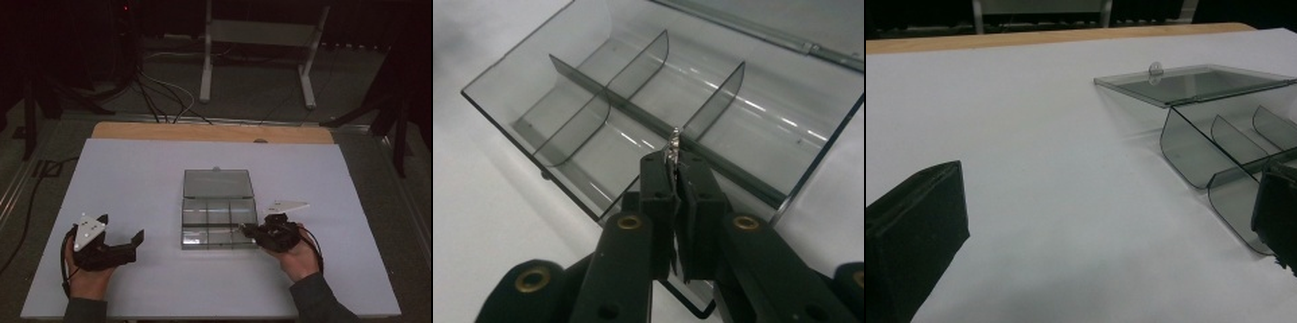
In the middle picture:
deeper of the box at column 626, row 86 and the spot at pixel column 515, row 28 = The spot at pixel column 515, row 28
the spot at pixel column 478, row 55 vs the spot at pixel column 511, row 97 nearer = The spot at pixel column 511, row 97
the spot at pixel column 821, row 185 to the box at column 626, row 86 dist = 136mm
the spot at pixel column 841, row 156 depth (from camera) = 156mm
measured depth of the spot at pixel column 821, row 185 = 151mm
